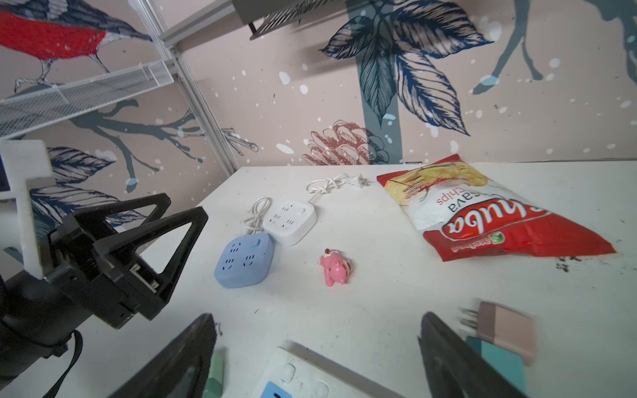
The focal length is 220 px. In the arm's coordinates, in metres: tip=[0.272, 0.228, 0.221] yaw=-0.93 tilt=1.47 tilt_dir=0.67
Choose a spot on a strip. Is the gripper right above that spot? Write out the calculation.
Strip: at (302, 375)
Where the gripper would land: below the image
Gap right in the image ≈ -0.066 m
Gap up in the image ≈ 0.054 m
Image right, in the arm's axes = (cos(yaw), sin(yaw)) = (cos(-0.93), sin(-0.93)) = (0.598, -0.802)
Image up, in the arm's axes = (-sin(yaw), cos(yaw)) = (0.802, 0.598)
Move = gap right × image right + gap up × image up = -0.066 × (0.598, -0.802) + 0.054 × (0.802, 0.598) = (0.004, 0.085) m
Goal = tip + move = (0.272, 0.228) + (0.004, 0.085) = (0.276, 0.313) m
Distance to move = √(0.004² + 0.085²) = 0.085 m
Lined up (within 0.02 m)? 0.085 ≥ 0.02, so no
